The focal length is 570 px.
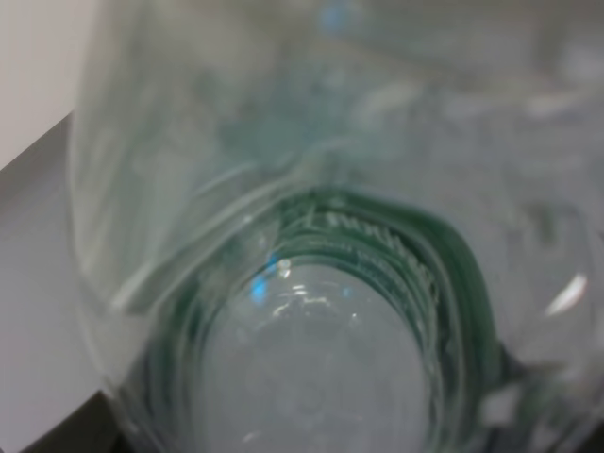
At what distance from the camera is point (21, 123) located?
0.301 meters

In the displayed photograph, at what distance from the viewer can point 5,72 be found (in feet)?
0.874

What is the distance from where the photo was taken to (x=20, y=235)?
1.149ft

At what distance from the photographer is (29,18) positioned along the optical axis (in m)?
0.253

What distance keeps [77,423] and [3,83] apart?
0.235 meters

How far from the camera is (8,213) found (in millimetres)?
339

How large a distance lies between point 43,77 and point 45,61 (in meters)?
0.010

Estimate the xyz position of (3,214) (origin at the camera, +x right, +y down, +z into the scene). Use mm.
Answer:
(-174, -7, 337)

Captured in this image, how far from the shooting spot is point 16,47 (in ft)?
0.853

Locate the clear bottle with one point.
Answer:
(320,282)

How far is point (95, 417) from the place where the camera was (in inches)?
3.58

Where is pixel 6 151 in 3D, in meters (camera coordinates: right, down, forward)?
(-0.158, -0.040, 0.308)

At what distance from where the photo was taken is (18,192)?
334mm
